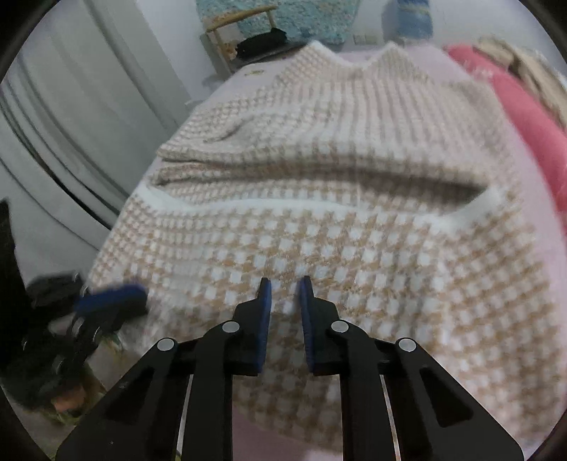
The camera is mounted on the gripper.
Which of these is closer to the viewer: the surface at column 258, row 153 or the surface at column 135, row 295?
The surface at column 135, row 295.
Estimate the distance from the camera to the surface at column 349, row 364. [centimetres]
5.8 centimetres.
How far away from the viewer does the surface at column 274, row 260 sit? [centimetres]
12.5 centimetres.
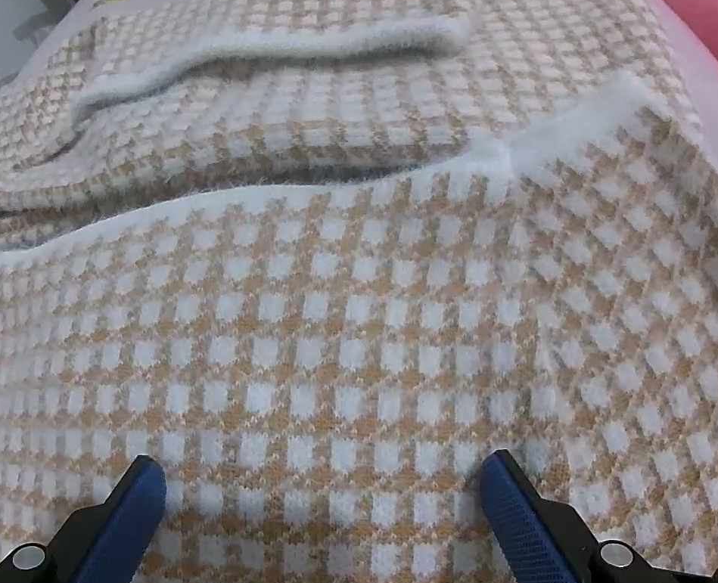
Which of these is closer to the viewer: the surface at column 523, row 394 or the surface at column 629, row 549?
The surface at column 629, row 549.
Estimate the distance from the camera to the surface at column 408, row 26. [centimetres]
16.1 centimetres.
How far away from the viewer does the surface at column 498, row 494 sit? [centimetres]
9.5 centimetres.
